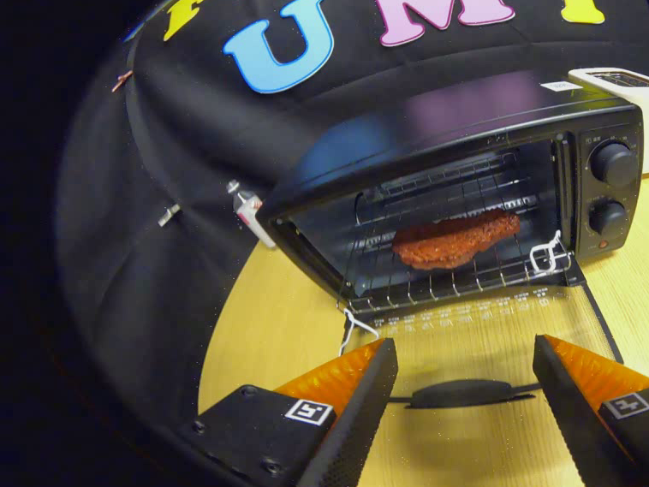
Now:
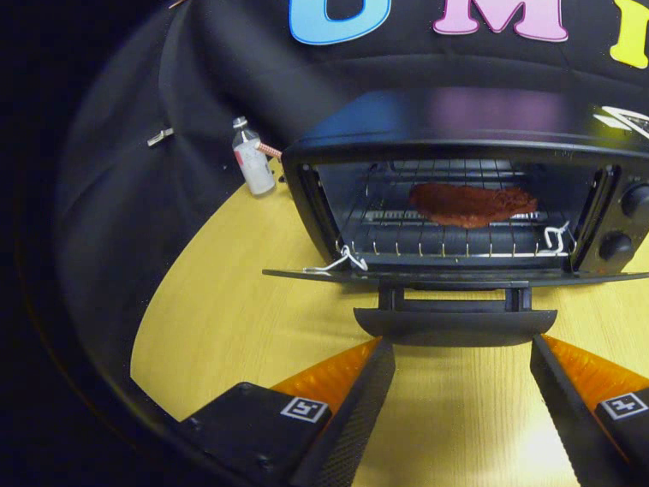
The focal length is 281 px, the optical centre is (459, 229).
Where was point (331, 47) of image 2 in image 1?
[295, 89]
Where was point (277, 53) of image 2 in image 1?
[246, 109]
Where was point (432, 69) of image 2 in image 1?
[397, 82]
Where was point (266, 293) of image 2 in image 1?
[297, 333]
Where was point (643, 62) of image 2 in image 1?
[599, 17]
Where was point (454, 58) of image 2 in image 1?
[414, 66]
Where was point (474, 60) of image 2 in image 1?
[434, 62]
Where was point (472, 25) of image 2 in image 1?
[417, 29]
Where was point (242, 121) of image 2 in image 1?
[234, 184]
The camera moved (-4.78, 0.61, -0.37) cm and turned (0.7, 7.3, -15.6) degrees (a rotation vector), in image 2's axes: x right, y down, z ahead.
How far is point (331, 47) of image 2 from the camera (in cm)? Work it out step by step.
Match in image 1: (295, 89)
Lens distortion: too large to triangulate
Estimated depth ≈ 53.3 cm
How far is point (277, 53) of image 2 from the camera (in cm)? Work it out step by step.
Match in image 1: (246, 109)
Lens distortion: too large to triangulate
Estimated depth ≈ 49.7 cm
